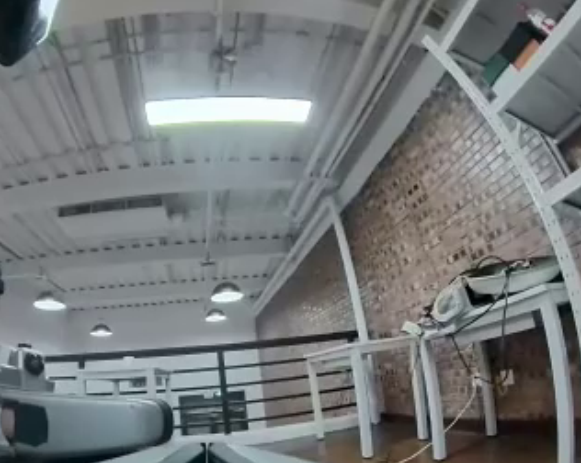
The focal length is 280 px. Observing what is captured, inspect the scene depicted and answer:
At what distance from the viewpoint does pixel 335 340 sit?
2727 mm

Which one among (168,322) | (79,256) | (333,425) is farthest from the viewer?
(168,322)

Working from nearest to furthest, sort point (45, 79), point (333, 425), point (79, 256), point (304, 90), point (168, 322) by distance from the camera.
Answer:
point (45, 79) → point (333, 425) → point (304, 90) → point (79, 256) → point (168, 322)

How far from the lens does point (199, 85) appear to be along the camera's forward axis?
85.04 inches

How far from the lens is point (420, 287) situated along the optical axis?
2146mm

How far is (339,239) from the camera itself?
2905 mm

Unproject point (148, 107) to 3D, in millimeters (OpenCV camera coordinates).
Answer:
(-856, -847, 1651)

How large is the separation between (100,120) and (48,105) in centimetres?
45.4

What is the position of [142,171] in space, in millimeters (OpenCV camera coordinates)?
(-1415, -657, 2561)

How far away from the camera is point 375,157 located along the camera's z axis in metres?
2.687

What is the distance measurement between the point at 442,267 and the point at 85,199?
121.08 inches

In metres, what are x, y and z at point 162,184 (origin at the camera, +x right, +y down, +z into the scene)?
(-1.195, -0.499, 2.551)

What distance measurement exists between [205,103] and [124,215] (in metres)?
1.631

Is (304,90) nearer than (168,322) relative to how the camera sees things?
Yes

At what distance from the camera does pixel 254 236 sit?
162.18 inches

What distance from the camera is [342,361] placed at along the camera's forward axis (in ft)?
5.850

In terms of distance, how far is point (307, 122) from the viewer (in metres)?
2.754

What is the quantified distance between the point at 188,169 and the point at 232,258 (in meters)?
1.673

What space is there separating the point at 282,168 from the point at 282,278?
6.773 ft

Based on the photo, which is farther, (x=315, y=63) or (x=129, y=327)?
(x=129, y=327)

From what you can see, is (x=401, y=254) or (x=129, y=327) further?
(x=129, y=327)

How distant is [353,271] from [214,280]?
2492 mm

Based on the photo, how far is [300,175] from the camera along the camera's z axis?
3.039 meters
